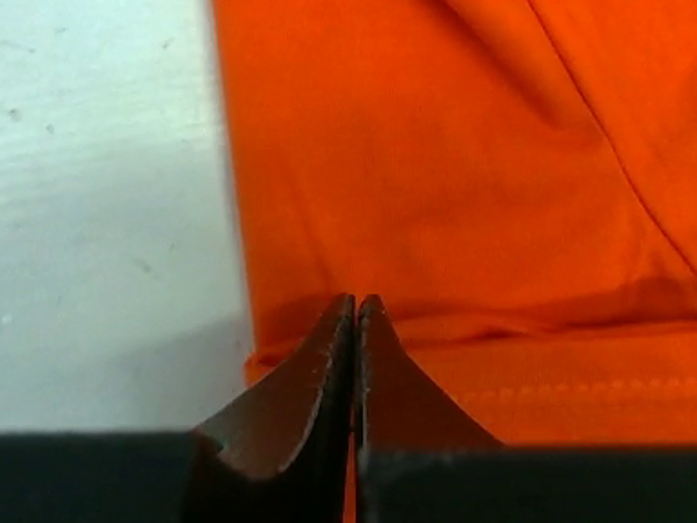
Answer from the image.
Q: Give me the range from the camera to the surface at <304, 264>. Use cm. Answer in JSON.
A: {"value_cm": 16.0}
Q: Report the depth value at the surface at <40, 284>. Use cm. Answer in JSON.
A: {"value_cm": 15.0}
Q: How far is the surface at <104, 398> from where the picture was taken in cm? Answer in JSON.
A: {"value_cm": 15.5}
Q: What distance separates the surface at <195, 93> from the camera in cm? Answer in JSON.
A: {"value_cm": 15.2}
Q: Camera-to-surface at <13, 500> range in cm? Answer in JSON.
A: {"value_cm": 3.4}
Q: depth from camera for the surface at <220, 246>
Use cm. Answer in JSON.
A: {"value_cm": 15.7}
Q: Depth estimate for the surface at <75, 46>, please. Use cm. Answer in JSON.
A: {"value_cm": 14.7}
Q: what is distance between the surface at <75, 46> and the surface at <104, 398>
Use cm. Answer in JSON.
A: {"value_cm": 7.4}
